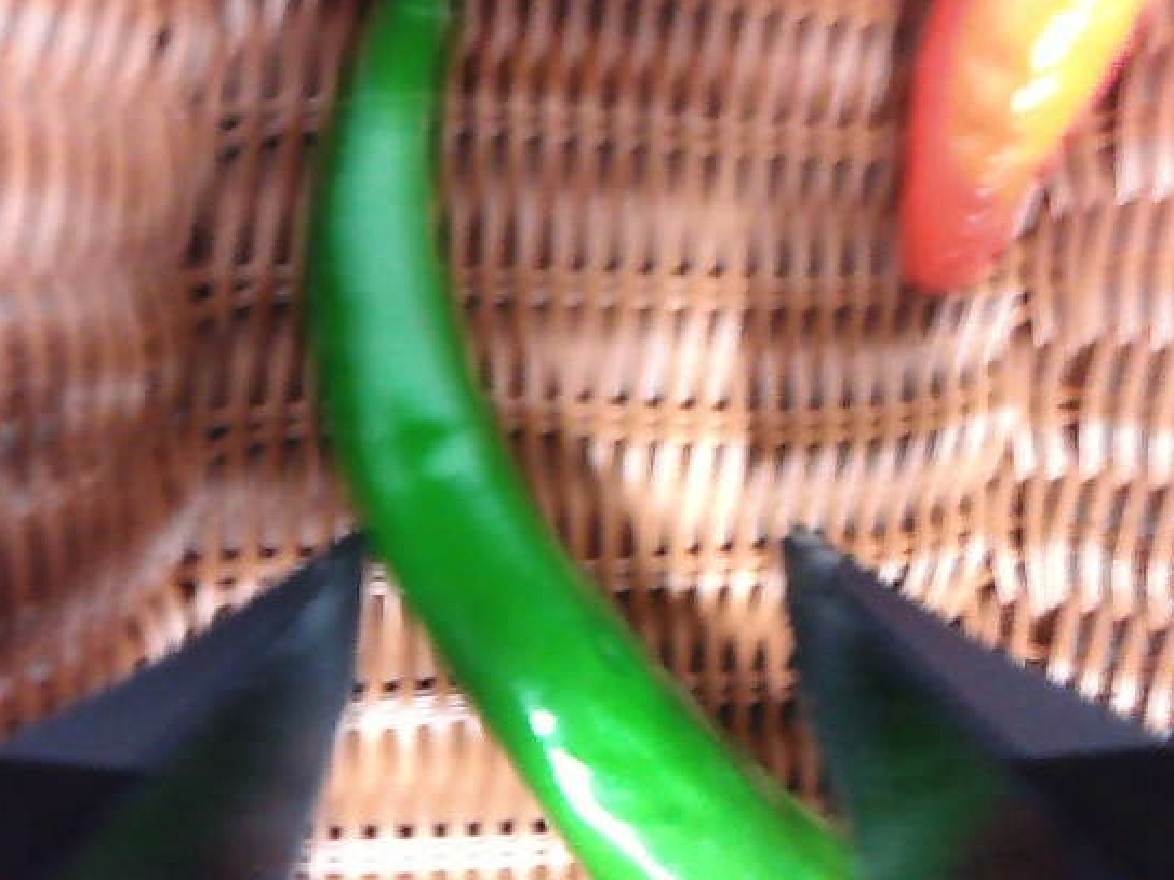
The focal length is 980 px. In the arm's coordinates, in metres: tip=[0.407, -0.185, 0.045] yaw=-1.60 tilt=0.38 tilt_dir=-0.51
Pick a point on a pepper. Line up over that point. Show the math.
Pepper: pixel (435, 494)
Going straight down, the gripper lands at: (575, 561)
Error right in the image ≈ -0.018 m
Error up in the image ≈ 0.010 m
Image right, in the arm's axes = (cos(yaw), sin(yaw)) = (cos(-1.60), sin(-1.60)) = (-0.029, -1.000)
Image up, in the arm's axes = (-sin(yaw), cos(yaw)) = (1.000, -0.029)
Move = error right · image right + error up · image up = -0.018 · (-0.029, -1.000) + 0.010 · (1.000, -0.029) = (0.011, 0.018) m
New position = tip + move = (0.407, -0.185) + (0.011, 0.018) = (0.418, -0.167) m
Length of the move = √(0.011² + 0.018²) = 0.021 m
Lined up already (within 0.02 m)? 0.021 ≥ 0.02, so no
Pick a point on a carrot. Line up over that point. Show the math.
Carrot: pixel (1036, 37)
Going straight down, the gripper lands at: (575, 561)
Error right in the image ≈ 0.061 m
Error up in the image ≈ 0.070 m
Image right, in the arm's axes = (cos(yaw), sin(yaw)) = (cos(-1.60), sin(-1.60)) = (-0.029, -1.000)
Image up, in the arm's axes = (-sin(yaw), cos(yaw)) = (1.000, -0.029)
Move = error right · image right + error up · image up = 0.061 · (-0.029, -1.000) + 0.070 · (1.000, -0.029) = (0.068, -0.063) m
New position = tip + move = (0.407, -0.185) + (0.068, -0.063) = (0.475, -0.248) m
Length of the move = √(0.068² + (-0.063)²) = 0.093 m
Lined up already (within 0.02 m)? 0.093 ≥ 0.02, so no
